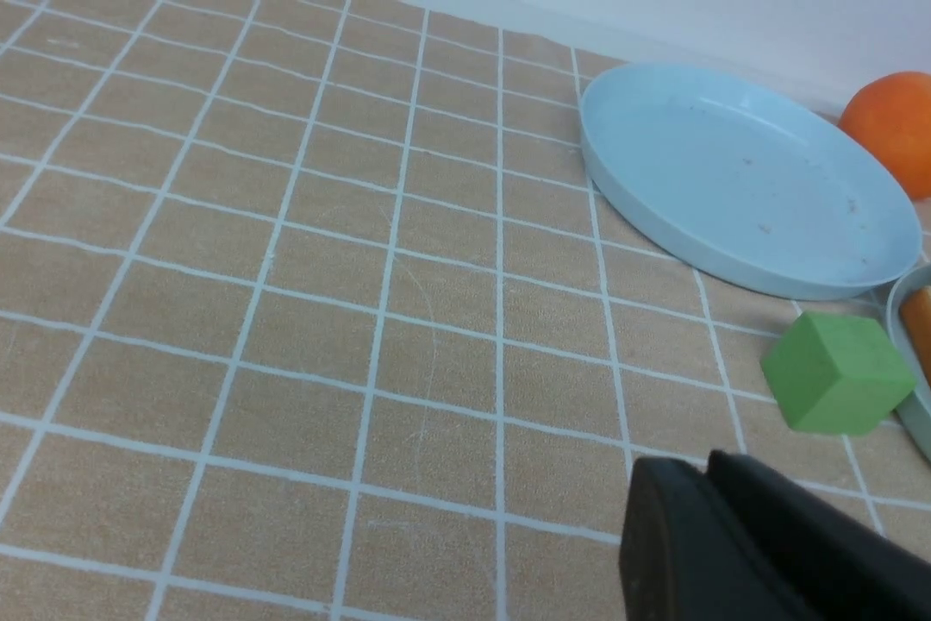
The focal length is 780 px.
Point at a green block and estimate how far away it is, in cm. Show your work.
Position in the image: (837, 373)
Edges: (797, 318), (871, 429)
Apparent size = sqrt((871 - 797)^2 + (429 - 318)^2) = 133 px
Actual size: about 5.3 cm
Distance = focal length * actual size / apparent size = 780 * 5.3 / 133 = 31.1 cm
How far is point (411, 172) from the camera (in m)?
0.372
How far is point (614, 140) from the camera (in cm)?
42.9
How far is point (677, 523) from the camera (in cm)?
9.6
